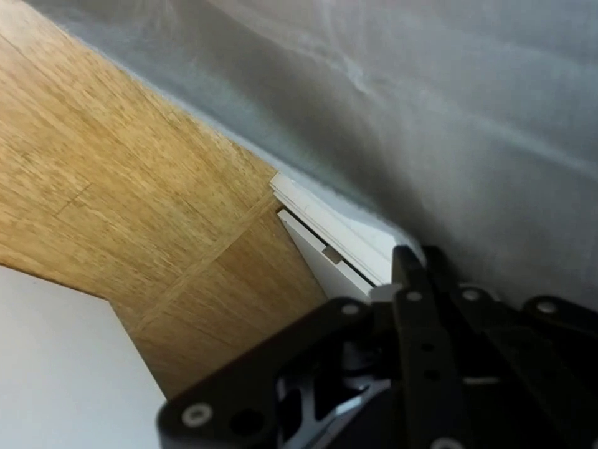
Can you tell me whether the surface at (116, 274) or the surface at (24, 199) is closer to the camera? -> The surface at (24, 199).
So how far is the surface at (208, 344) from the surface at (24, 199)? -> Roughly 1.29 m.
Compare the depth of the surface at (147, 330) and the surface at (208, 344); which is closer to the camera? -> The surface at (147, 330).
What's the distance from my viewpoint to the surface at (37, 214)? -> Roughly 1.43 m.
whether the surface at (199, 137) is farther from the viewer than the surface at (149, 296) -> No.
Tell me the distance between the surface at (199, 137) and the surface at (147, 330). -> Roughly 0.93 m.
